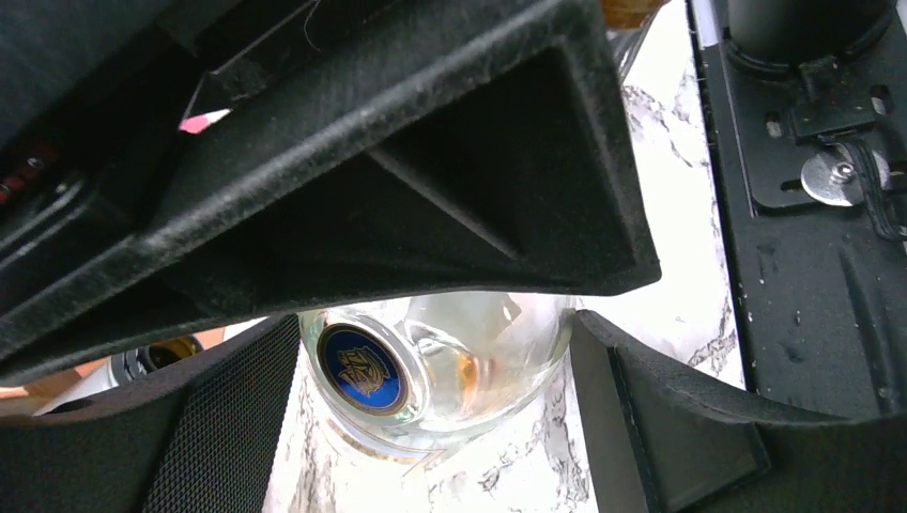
how far the bottle at [429, 363] from gripper fingers
a) 15 millimetres b) 26 millimetres c) 8 millimetres
=> b
